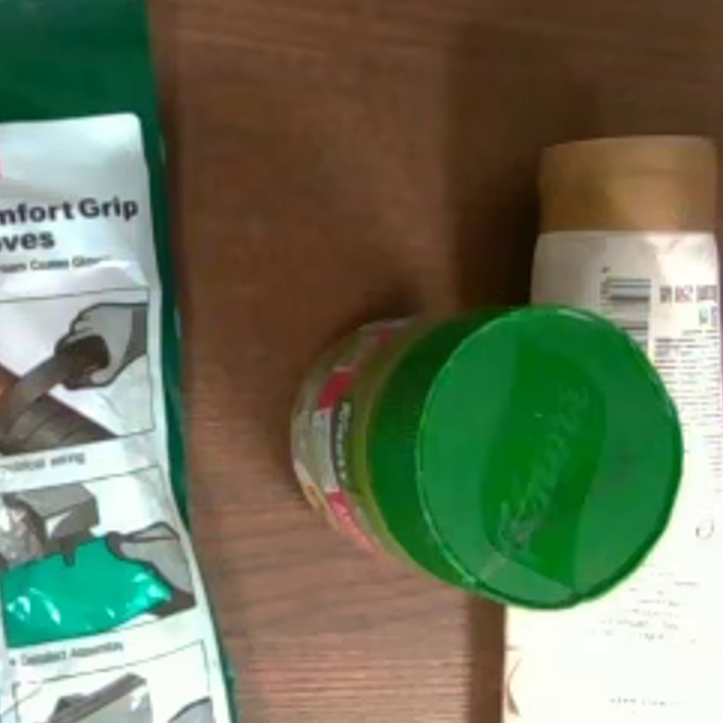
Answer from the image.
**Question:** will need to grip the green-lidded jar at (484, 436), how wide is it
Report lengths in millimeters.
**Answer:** 59 millimeters

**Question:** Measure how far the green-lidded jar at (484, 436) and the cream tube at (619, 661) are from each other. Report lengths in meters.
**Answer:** 0.116 meters

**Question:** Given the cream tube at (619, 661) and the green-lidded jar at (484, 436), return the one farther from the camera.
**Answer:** the cream tube

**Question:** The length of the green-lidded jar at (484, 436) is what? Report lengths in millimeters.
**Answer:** 94 millimeters

